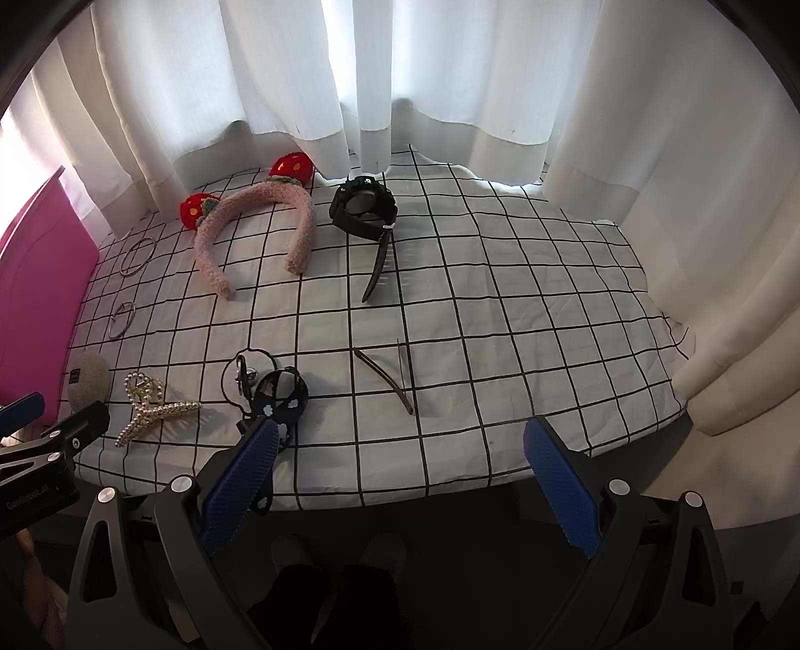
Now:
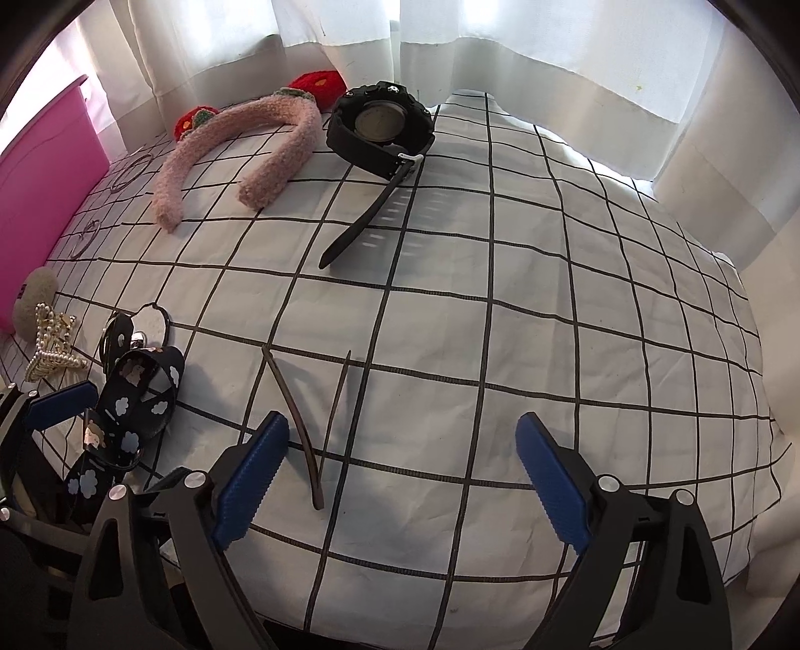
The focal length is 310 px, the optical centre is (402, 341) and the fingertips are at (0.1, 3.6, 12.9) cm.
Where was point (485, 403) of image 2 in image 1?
[466, 345]
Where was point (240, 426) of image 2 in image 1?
[351, 394]
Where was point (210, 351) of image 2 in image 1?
[312, 363]
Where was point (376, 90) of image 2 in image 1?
[358, 185]
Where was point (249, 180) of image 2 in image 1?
[293, 256]
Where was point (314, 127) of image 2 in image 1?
[313, 208]
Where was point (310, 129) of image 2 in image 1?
[312, 211]
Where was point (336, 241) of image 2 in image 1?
[368, 286]
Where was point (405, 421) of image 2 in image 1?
[434, 363]
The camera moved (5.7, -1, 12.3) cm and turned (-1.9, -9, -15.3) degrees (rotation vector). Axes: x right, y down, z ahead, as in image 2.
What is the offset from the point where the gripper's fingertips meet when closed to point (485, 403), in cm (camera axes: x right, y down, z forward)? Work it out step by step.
Same point in image 1: (466, 345)
Lens distortion: small
With the camera's turn undone = (466, 345) rotated by (1.9, 9, 15.3) degrees = (516, 359)
Disparity in y = 359 - 403 = -44 px
Pixels from centre = 359 - 341 = 18 px
Depth = (focal length * move down - pixels from centre * move ahead) / disparity = (310 * (-1) - 18 * 12.3) / (-44) = (-310 - 221.4) / (-44) = -531.4 / (-44) = 12.1 cm
Right of the camera ~ 3.4 cm
Down from the camera ~ 2.5 cm
Offset = (right, down, depth) - fingertips = (3.4, 2.5, 12.1) - (0.1, 3.6, 12.9) = (3.3, -1.1, -0.8) cm
Would the fingertips close on that exact spot? maybe
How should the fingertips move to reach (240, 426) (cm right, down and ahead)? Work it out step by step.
Same point in image 1: (351, 394)
Lens distortion: too large to triangulate
Depth ~ 11.2 cm
Right of the camera ~ -6.7 cm
Down from the camera ~ 3.5 cm
Offset = (right, down, depth) - fingertips = (-6.7, 3.5, 11.2) - (0.1, 3.6, 12.9) = (-6.8, -0.1, -1.7) cm
Would the fingertips close on that exact spot? no
